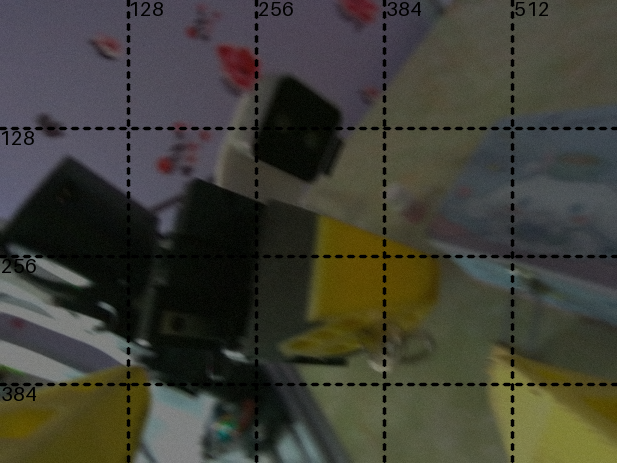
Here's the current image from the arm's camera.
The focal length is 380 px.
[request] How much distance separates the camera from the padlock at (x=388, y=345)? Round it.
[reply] 12 cm.
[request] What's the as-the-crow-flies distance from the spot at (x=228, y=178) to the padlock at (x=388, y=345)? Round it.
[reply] 11 cm.
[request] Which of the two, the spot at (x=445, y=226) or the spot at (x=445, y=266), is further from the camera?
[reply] The spot at (x=445, y=266).
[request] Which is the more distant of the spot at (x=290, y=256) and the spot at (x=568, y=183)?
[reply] The spot at (x=568, y=183).
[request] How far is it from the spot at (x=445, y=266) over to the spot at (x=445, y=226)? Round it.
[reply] 9 cm.
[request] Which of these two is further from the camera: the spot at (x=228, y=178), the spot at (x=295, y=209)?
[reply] The spot at (x=228, y=178).
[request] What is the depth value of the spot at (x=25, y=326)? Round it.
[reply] 63 cm.
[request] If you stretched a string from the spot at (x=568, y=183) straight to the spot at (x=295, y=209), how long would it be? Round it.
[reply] 21 cm.
